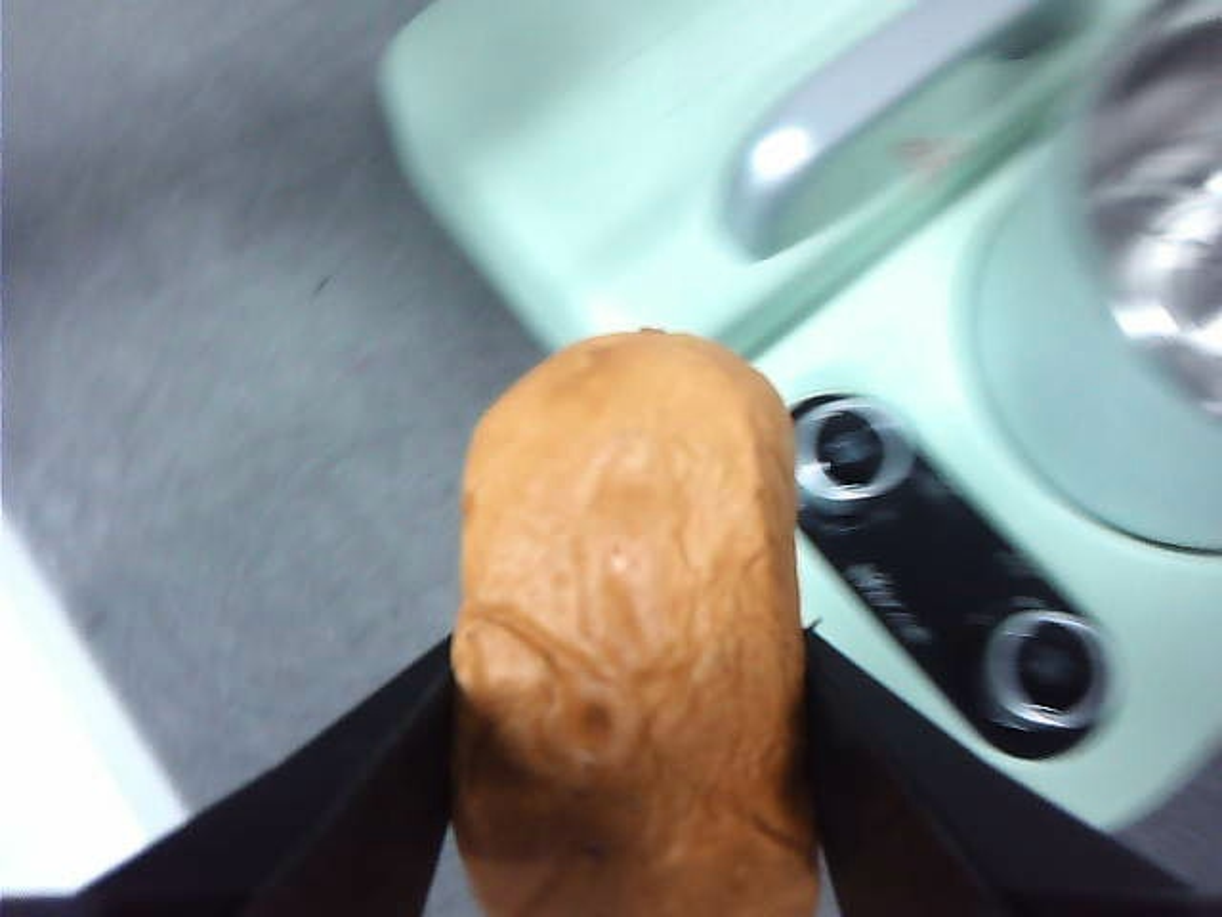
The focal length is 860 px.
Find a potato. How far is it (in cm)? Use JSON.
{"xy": [631, 629], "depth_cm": 10.2}
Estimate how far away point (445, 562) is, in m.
0.338
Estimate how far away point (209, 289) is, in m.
0.380
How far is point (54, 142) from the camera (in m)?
0.408
